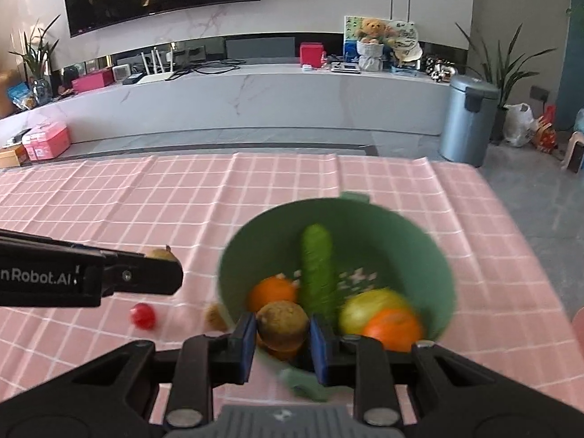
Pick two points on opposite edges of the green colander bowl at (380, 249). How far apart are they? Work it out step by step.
Physical size: about 18.8 cm
Edges: (222, 254), (450, 271)
Apparent size = sqrt((450 - 222)^2 + (271 - 254)^2) = 229 px
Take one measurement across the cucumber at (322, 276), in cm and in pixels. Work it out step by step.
Physical size: about 3.1 cm
Edges: (301, 276), (336, 276)
Apparent size = 336 - 301 = 35 px
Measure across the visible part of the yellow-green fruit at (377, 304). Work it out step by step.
Physical size: about 5.4 cm
Edges: (339, 324), (399, 293)
Apparent size = sqrt((399 - 339)^2 + (324 - 293)^2) = 68 px
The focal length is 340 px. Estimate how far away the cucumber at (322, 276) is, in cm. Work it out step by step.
Distance = focal length * physical size / apparent size = 340 * 3.1 / 35 = 30.1 cm
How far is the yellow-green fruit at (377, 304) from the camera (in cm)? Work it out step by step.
Distance = focal length * physical size / apparent size = 340 * 5.4 / 68 = 27.0 cm
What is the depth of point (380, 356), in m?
0.085
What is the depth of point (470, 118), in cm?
120.5
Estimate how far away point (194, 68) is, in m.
1.625
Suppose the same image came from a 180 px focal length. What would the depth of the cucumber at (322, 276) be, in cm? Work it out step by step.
Distance = focal length * physical size / apparent size = 180 * 3.1 / 35 = 15.9 cm
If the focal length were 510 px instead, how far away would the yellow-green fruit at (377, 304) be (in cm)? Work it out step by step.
Distance = focal length * physical size / apparent size = 510 * 5.4 / 68 = 40.5 cm
